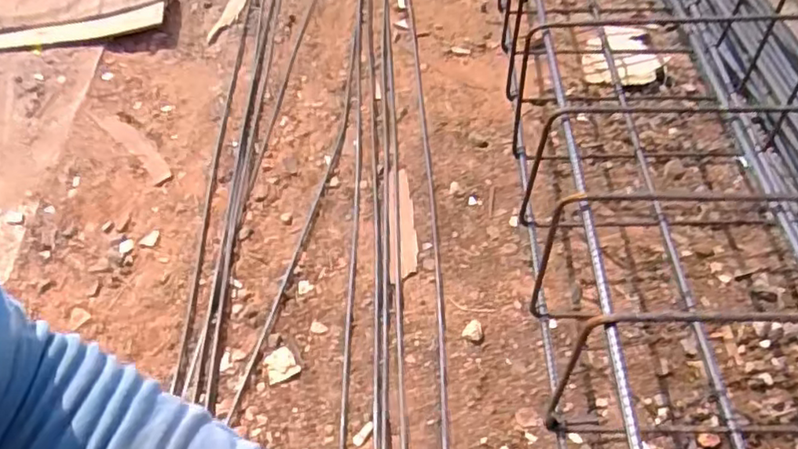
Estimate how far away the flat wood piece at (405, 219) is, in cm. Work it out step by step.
Endpoints: (402, 168), (404, 279)
Physical size: about 18.1 cm
Size in the image = sqrt((404 - 402)^2 + (279 - 168)^2) = 111 px
Focal length: about 610 px
Distance = focal length * physical size / size in the image = 610 * 18.1 / 111 = 99.5 cm
